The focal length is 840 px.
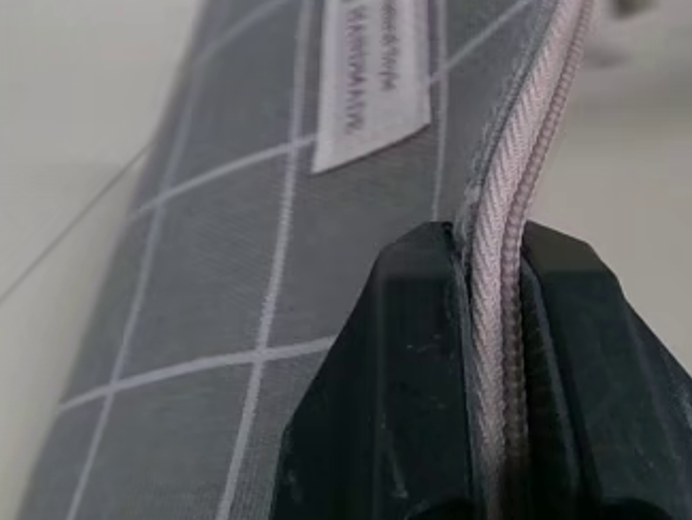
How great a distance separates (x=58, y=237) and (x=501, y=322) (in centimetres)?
20.3

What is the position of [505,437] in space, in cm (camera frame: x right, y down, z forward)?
(1.3, 1.5, 7.2)

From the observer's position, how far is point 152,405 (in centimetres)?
14.3

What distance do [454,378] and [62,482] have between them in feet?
0.36

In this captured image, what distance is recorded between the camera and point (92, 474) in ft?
0.48

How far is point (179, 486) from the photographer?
0.13m

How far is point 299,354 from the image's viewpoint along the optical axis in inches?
4.78

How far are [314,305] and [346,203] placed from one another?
0.02 m

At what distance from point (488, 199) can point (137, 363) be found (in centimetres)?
9.2

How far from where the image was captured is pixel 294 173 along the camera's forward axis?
0.473 feet

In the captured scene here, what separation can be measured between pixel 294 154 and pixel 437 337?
8.3 centimetres

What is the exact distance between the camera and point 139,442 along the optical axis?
0.14 m

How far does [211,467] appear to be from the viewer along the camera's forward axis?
123mm

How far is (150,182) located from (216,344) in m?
0.07

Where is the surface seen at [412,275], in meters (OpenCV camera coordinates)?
(0.006, 0.001, 0.076)

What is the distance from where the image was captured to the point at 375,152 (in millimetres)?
130

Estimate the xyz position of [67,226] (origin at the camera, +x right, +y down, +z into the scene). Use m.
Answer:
(-0.083, -0.010, 0.256)

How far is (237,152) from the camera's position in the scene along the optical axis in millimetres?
162
